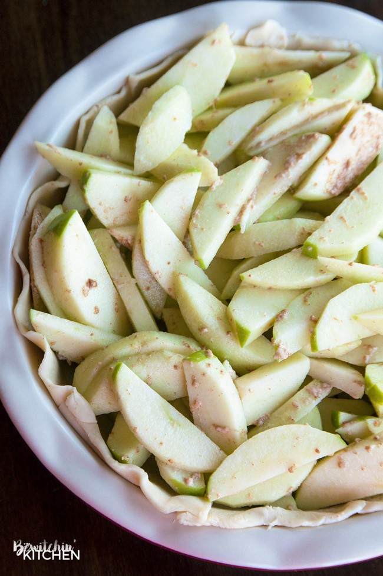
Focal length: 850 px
The apple wedge with green skin at pixel (270, 457) has a depth from the camera of 423 millimetres.
In camera coordinates, point (93, 110) has a depth of 476 millimetres.
Along the camera's viewing axis, point (242, 323) is 432 millimetres out.
The camera depth at point (37, 243) is 452 millimetres.
